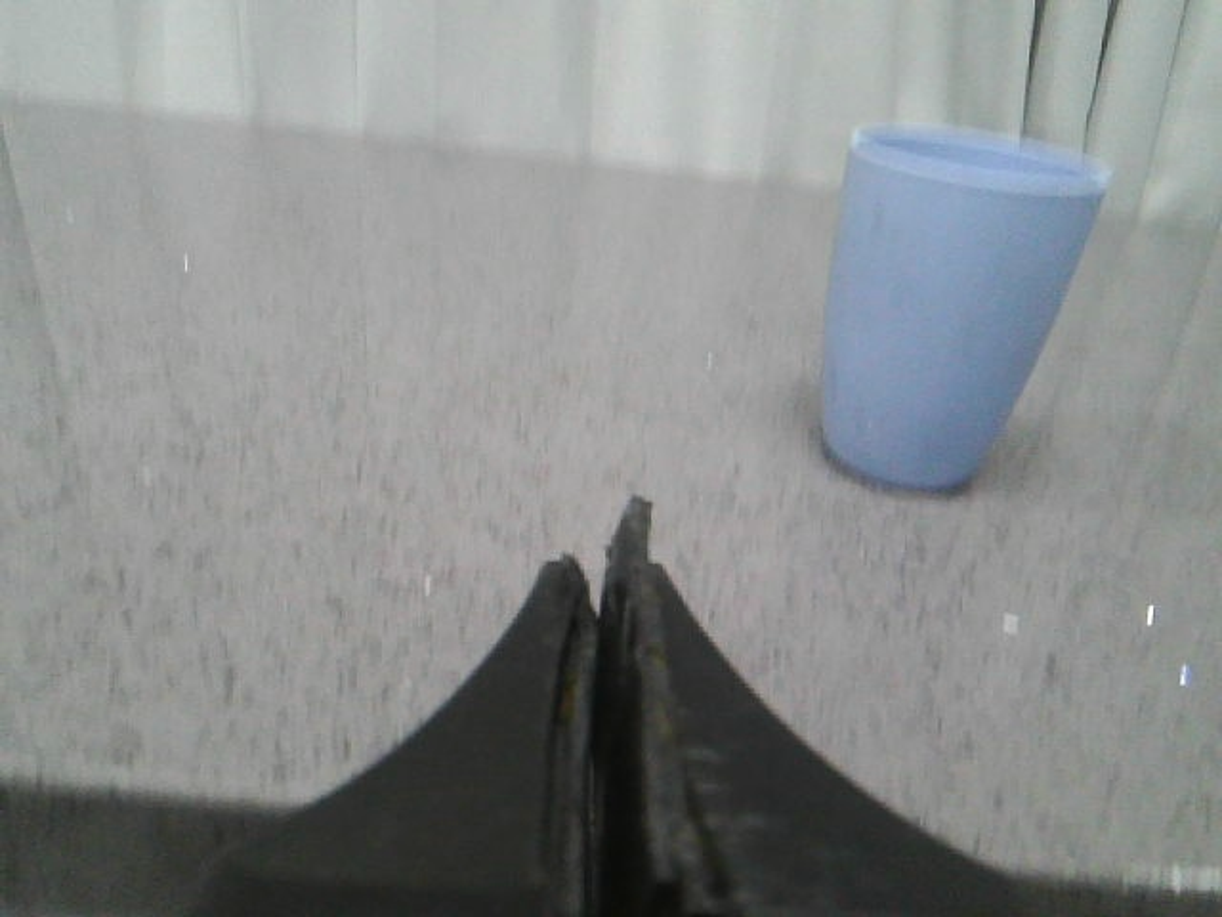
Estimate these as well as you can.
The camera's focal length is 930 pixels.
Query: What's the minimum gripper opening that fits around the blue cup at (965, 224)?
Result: 6.7 centimetres.
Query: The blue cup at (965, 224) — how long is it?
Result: 12.7 centimetres.
